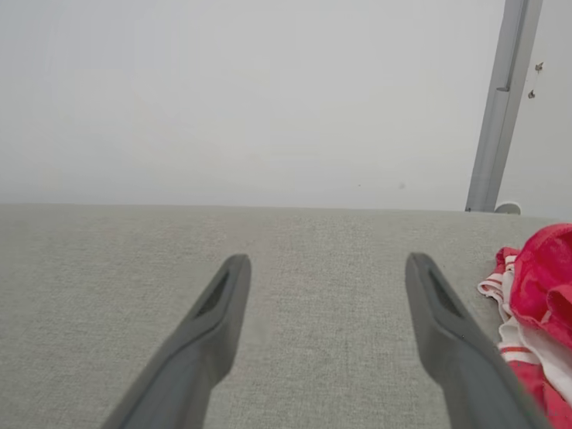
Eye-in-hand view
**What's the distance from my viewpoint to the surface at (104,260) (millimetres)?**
The surface at (104,260) sits about 350 millimetres away.

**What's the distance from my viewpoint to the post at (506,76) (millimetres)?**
The post at (506,76) sits about 518 millimetres away.

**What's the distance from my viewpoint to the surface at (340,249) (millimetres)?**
The surface at (340,249) sits about 347 millimetres away.

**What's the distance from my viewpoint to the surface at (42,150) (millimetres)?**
The surface at (42,150) sits about 608 millimetres away.

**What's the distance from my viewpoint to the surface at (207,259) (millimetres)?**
The surface at (207,259) sits about 341 millimetres away.

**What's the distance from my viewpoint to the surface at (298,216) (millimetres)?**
The surface at (298,216) sits about 403 millimetres away.

